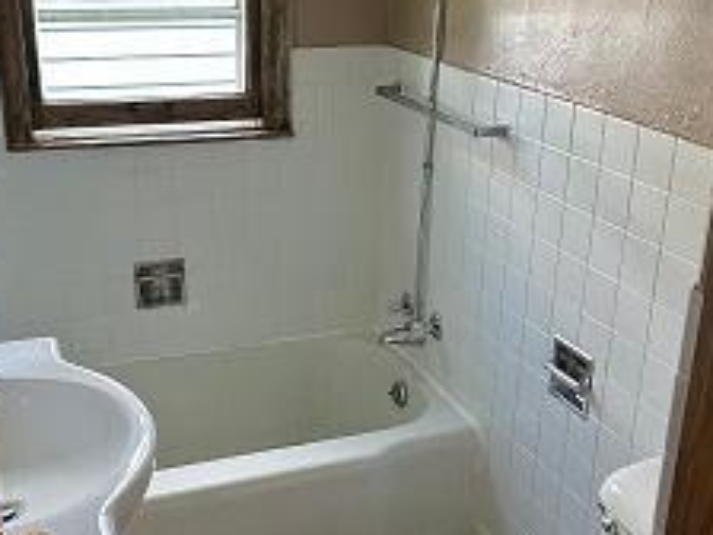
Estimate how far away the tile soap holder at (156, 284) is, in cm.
292.0
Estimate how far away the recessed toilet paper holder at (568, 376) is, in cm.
215.6
